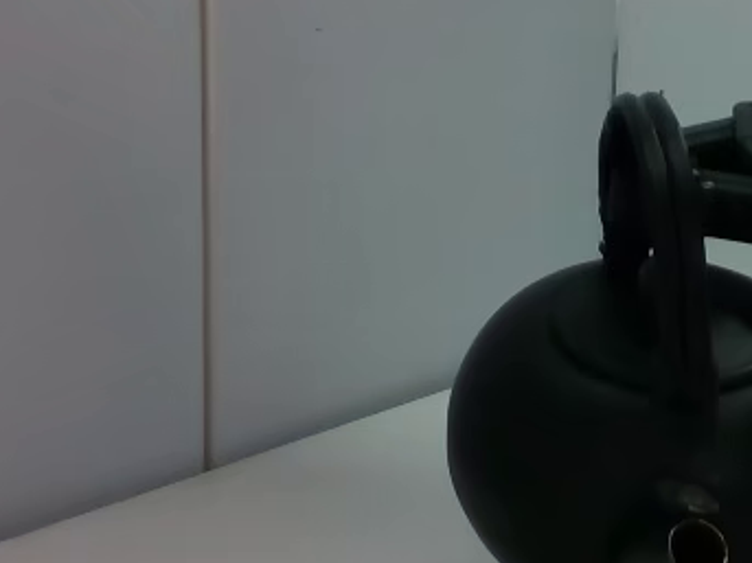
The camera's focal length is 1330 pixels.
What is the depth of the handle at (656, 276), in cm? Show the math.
Real size ≈ 8.9 cm
Opposite edges: (639, 98), (668, 401)
Size in pixels = √((668 - 639)² + (401 - 98)²) = 304 px
Depth = focal length · real size / size in pixels = 1330 · 8.9 / 304 = 38.9 cm
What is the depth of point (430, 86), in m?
0.771
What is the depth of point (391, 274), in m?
0.759
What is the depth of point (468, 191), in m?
0.820
